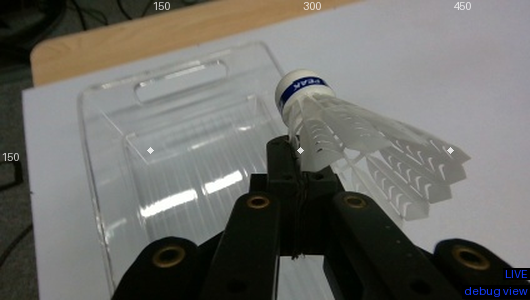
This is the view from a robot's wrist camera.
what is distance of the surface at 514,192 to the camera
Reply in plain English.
Maybe 27.3 cm.

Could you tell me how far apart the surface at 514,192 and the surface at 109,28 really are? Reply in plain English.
Roughly 52.8 cm.

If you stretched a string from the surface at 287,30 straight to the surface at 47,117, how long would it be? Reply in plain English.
Best guess: 29.6 cm.

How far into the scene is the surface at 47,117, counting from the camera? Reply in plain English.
Maybe 28.8 cm.

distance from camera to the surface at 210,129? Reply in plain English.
28.5 cm from the camera.

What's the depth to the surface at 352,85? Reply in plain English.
It's 32.1 cm away.

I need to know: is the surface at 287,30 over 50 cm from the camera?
No

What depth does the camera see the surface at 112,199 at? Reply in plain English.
Roughly 24.9 cm.

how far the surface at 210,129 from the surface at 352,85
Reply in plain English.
Around 17.4 cm, point to point.

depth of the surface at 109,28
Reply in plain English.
Somewhere near 37.8 cm.

